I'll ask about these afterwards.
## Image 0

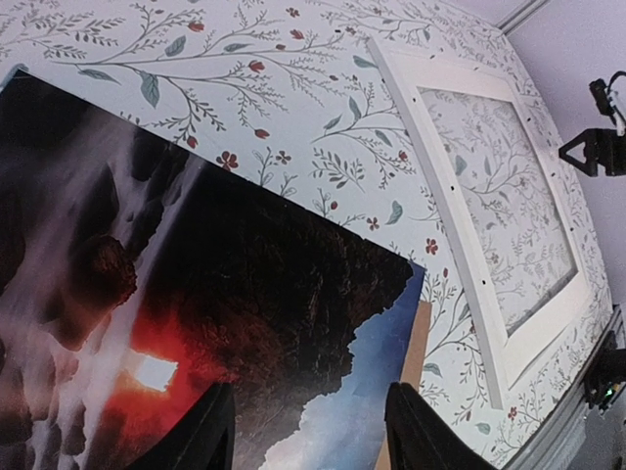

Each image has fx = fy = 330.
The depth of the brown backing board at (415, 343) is 0.262m.
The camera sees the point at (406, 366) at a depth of 0.252m.
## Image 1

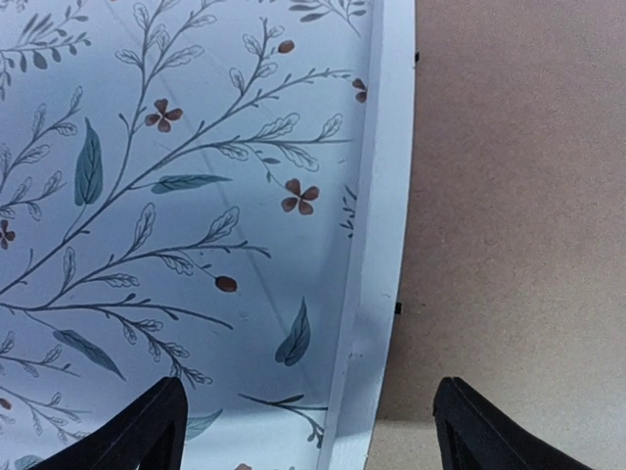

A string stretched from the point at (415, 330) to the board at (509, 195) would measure 0.074m.
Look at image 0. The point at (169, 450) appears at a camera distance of 0.056m.
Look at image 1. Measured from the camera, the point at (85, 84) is 0.109m away.
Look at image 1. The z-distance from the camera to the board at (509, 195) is 0.134m.
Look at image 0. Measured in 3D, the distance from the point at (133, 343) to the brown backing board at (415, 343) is 0.217m.
